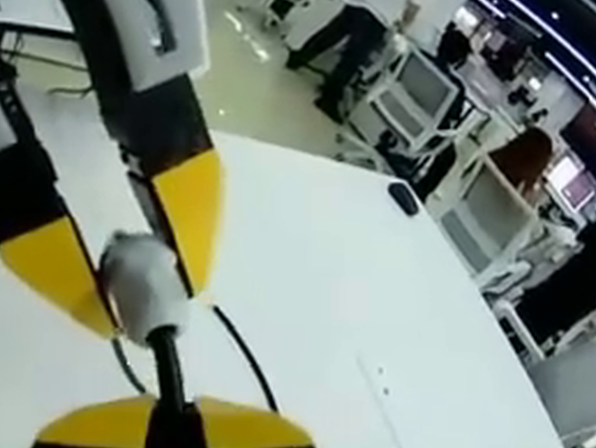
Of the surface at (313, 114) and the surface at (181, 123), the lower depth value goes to the surface at (181, 123).
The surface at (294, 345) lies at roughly 59.2 cm from the camera.
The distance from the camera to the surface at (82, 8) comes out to 10.4 cm.
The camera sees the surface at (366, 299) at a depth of 77.5 cm.
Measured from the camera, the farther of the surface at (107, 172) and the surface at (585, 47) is the surface at (585, 47).
